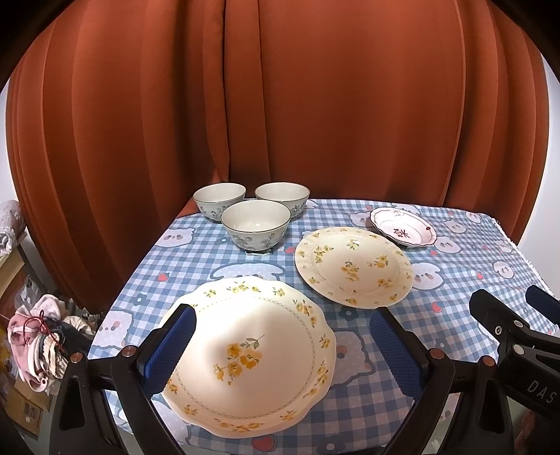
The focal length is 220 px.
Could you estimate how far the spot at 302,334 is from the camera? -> approx. 24.5 cm
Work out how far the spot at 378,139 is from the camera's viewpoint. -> approx. 49.9 cm
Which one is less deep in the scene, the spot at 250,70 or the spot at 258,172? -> the spot at 250,70
